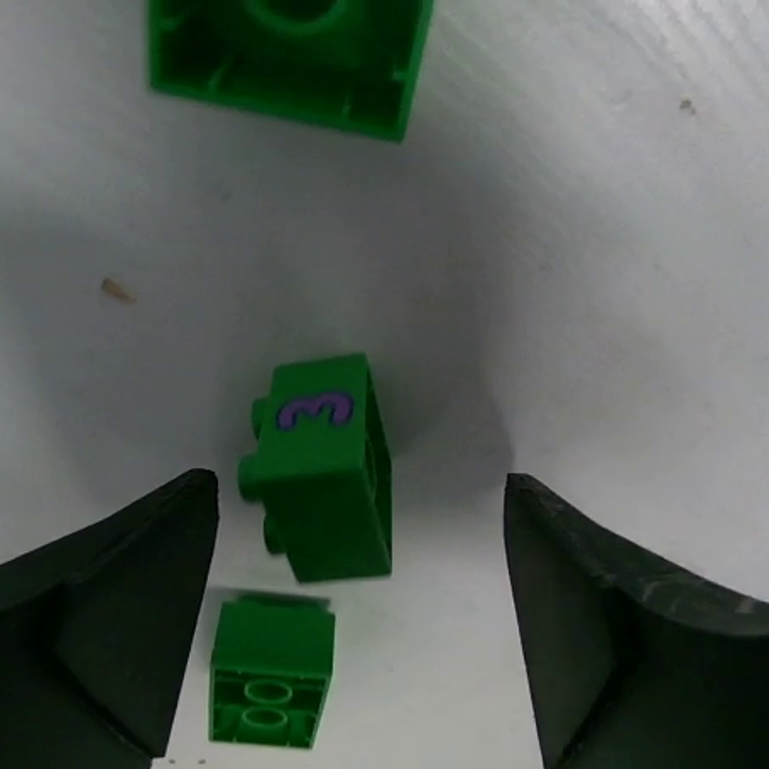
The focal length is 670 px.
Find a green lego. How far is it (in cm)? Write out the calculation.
Location: (332, 63)
Edges: (151, 70), (418, 70)
Size in the image = 418 - 151 = 267 px
True size ≈ 3.1 cm
Depth = focal length · true size / size in the image = 670 · 3.1 / 267 = 7.8 cm
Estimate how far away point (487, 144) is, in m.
0.104
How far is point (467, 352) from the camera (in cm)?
13.1
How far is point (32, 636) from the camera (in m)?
0.073
